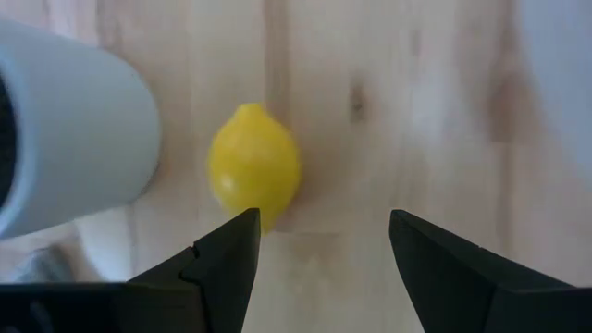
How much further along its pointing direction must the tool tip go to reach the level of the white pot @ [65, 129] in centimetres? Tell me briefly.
Estimated 1.6 centimetres.
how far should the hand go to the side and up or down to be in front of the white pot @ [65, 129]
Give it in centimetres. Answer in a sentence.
Move the gripper 10.1 centimetres to the left and 3.1 centimetres up.
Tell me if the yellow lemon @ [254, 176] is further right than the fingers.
No.
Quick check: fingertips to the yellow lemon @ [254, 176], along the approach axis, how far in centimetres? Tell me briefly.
Around 3.7 centimetres forward.
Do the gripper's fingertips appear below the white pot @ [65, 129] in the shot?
Yes.
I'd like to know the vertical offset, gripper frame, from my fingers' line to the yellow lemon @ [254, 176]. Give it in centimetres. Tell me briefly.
Target offset 0.3 centimetres up.
